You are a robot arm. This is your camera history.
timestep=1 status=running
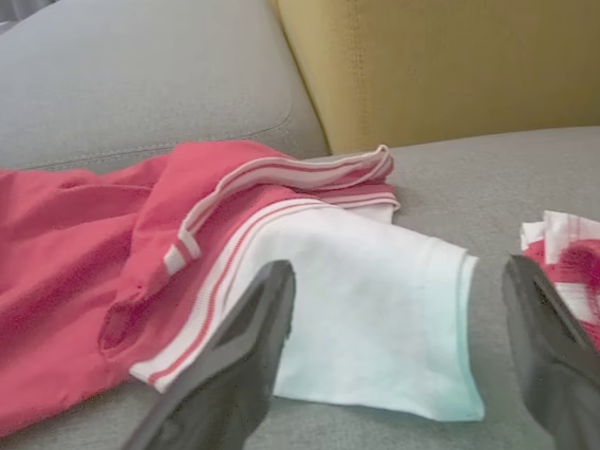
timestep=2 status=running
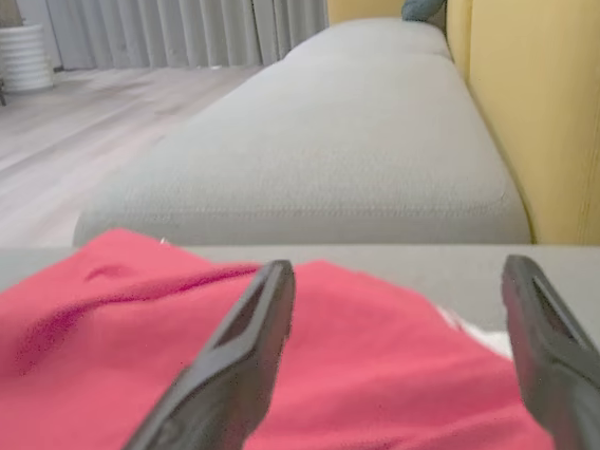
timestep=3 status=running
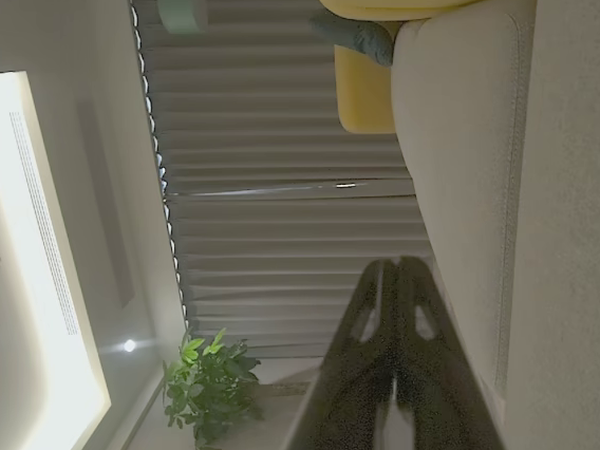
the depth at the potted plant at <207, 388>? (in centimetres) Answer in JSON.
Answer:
{"answer_cm": 365.8}
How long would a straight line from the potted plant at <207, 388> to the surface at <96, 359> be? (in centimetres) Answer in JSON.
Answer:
{"answer_cm": 76.2}
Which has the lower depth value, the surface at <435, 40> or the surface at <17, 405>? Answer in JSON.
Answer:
{"answer": "surface at <435, 40>"}
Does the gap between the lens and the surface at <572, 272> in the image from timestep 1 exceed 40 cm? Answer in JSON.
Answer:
{"answer": false}
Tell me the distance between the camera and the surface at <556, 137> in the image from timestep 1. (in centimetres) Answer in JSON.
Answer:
{"answer_cm": 39.1}
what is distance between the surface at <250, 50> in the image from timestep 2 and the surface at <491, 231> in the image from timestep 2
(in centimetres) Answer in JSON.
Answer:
{"answer_cm": 345.8}
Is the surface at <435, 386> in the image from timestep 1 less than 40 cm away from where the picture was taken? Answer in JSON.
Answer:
{"answer": true}
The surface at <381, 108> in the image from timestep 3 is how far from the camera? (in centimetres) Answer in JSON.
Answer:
{"answer_cm": 281.2}
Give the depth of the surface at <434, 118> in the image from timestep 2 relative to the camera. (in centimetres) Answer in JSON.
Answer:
{"answer_cm": 80.2}
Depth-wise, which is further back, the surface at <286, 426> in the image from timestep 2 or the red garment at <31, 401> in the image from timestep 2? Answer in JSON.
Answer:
{"answer": "red garment at <31, 401> in the image from timestep 2"}
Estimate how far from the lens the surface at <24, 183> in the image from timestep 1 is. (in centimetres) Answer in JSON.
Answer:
{"answer_cm": 29.9}
